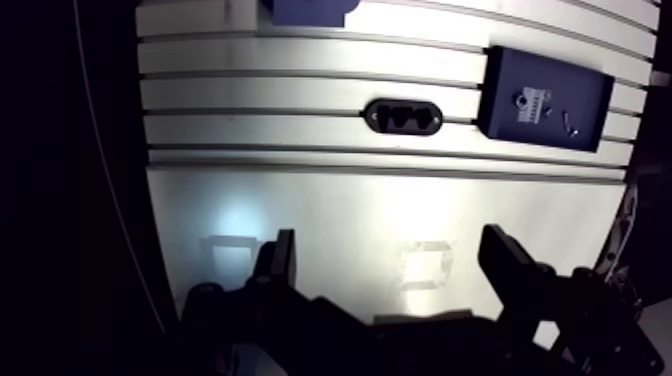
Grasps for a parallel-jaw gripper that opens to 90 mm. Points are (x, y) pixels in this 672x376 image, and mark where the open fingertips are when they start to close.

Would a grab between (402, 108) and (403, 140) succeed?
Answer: Yes

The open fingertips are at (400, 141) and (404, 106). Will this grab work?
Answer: Yes

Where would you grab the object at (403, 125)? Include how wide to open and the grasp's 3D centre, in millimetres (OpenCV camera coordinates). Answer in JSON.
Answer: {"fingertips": [[401, 140], [402, 107]], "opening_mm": 44, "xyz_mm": [104, -86, 479]}

